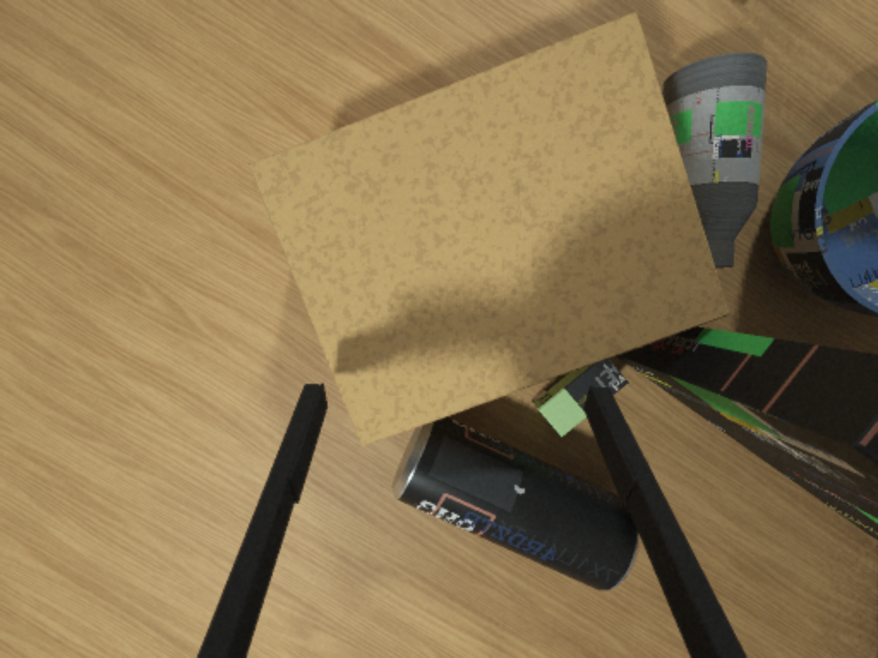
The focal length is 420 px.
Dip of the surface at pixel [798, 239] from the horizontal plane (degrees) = 83
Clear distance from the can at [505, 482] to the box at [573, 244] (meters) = 0.010
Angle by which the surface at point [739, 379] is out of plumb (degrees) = 0
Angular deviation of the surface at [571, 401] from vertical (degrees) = 90
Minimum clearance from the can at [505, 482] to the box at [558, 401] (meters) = 0.018
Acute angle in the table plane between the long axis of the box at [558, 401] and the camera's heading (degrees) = 44
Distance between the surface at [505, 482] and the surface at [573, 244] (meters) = 0.127
